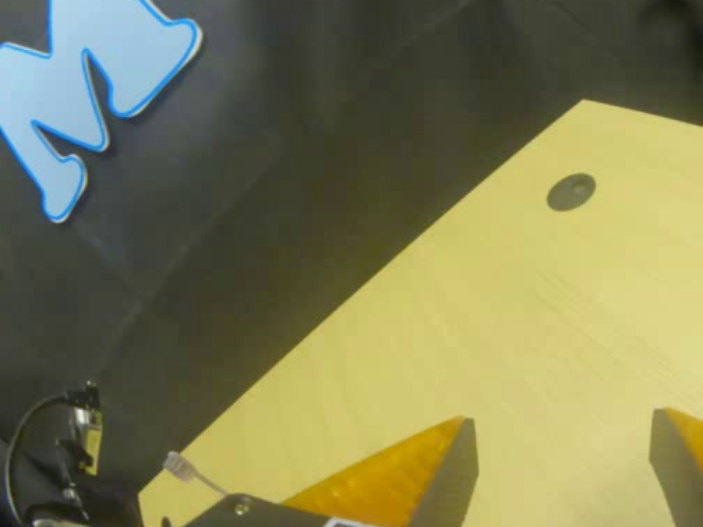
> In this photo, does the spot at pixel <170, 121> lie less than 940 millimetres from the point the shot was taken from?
yes
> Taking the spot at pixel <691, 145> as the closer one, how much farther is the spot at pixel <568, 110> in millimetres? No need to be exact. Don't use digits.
two hundred twenty-six millimetres
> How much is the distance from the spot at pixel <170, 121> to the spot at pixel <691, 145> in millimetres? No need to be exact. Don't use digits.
five hundred fifty-five millimetres
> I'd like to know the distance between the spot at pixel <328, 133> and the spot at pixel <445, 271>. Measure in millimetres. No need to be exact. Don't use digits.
two hundred twenty-six millimetres
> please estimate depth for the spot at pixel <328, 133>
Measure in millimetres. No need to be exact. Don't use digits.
five hundred twenty millimetres
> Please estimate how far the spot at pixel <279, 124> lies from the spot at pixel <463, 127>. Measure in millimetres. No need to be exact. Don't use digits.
two hundred thirty-two millimetres
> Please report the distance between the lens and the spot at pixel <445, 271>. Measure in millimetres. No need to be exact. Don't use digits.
four hundred seventy-six millimetres
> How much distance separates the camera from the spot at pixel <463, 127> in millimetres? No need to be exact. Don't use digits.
five hundred fifty millimetres
